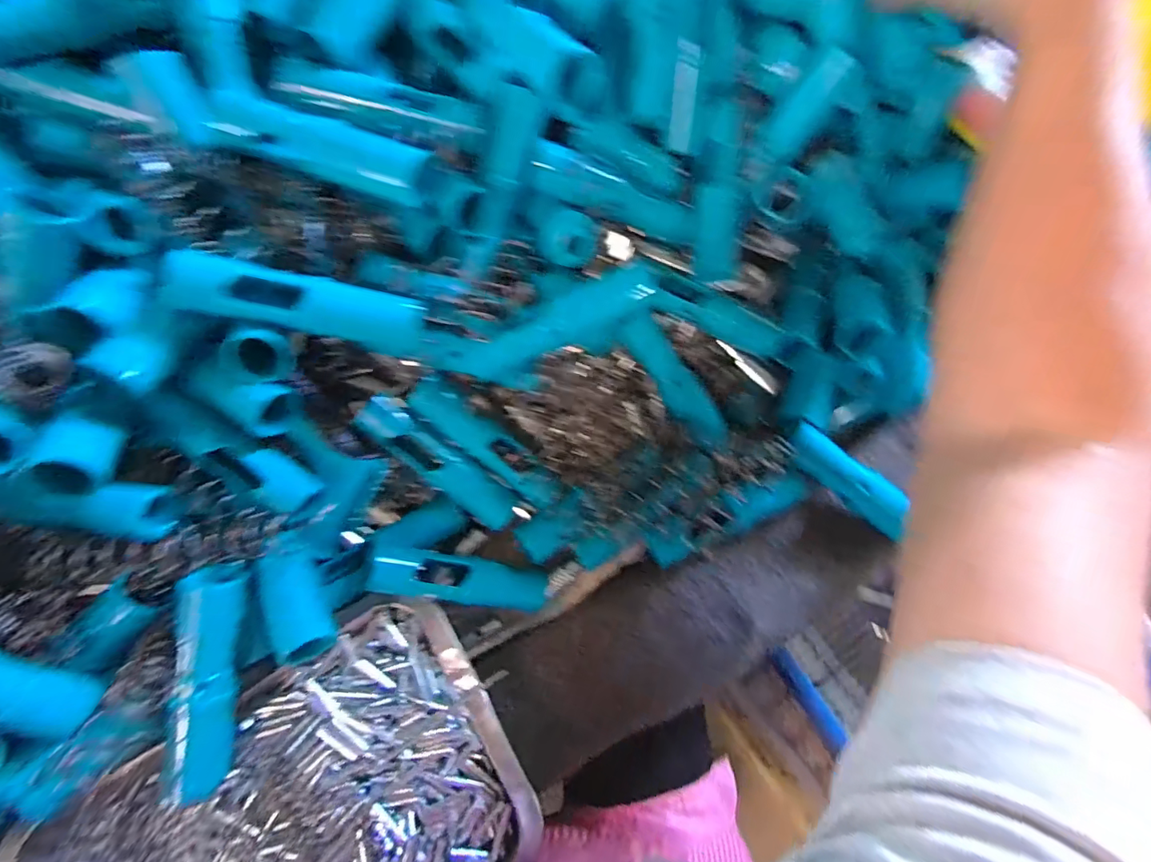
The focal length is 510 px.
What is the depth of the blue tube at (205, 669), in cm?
27.7
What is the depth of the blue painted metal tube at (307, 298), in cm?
27.7
